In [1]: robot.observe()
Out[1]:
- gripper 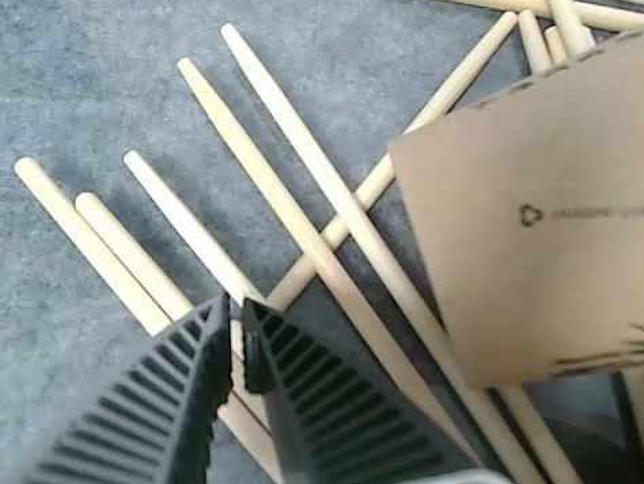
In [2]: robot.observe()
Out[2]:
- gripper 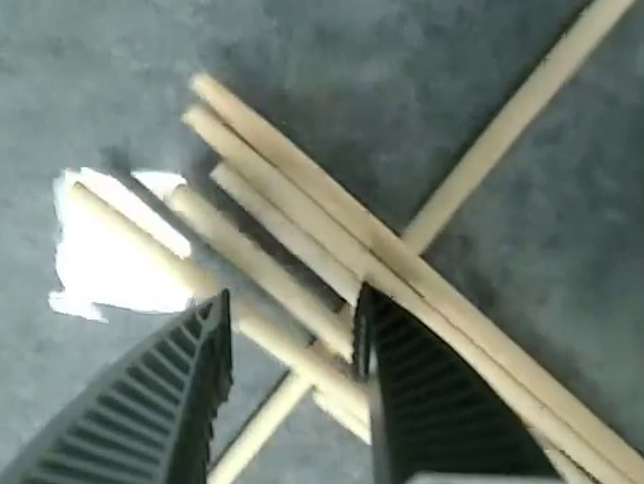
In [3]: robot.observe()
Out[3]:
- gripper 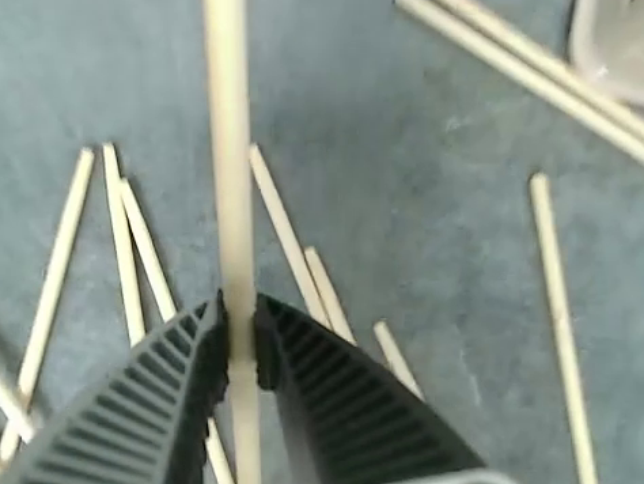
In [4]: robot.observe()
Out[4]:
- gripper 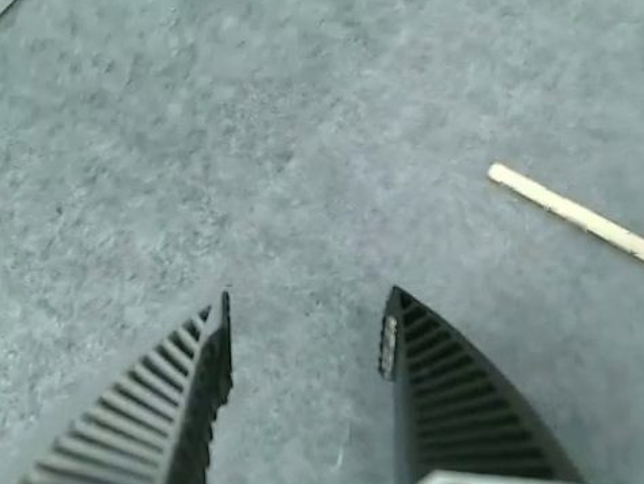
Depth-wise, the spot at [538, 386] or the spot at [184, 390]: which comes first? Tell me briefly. That's the spot at [184, 390].
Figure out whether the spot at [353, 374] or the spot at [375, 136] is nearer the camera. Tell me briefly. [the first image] The spot at [353, 374], I think.
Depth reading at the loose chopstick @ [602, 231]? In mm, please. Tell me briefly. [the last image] About 220 mm from the camera.
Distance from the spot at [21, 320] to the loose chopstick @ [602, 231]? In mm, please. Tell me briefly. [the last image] I'd say 203 mm.
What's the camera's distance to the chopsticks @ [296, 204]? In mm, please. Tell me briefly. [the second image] Around 117 mm.
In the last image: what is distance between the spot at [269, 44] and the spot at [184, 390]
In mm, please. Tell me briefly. ~179 mm
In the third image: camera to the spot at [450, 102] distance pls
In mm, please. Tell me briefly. 224 mm.
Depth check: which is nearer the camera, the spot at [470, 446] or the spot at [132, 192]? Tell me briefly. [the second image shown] The spot at [470, 446] is nearer the lens.
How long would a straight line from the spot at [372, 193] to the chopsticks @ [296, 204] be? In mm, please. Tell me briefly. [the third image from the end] roughly 18 mm
